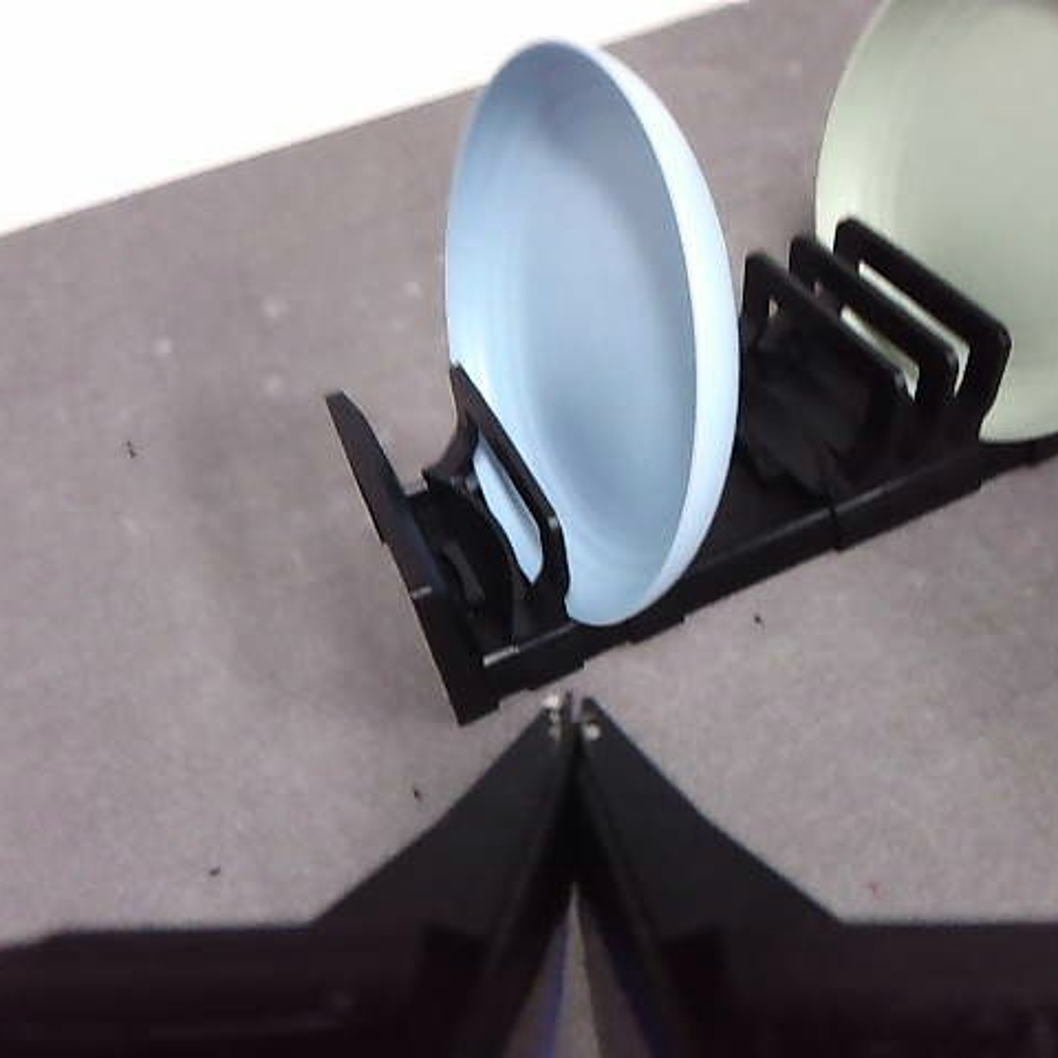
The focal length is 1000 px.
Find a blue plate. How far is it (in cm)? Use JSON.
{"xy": [600, 419], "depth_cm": 38.3}
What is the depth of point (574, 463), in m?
0.40
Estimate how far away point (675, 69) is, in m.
0.71
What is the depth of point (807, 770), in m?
0.35
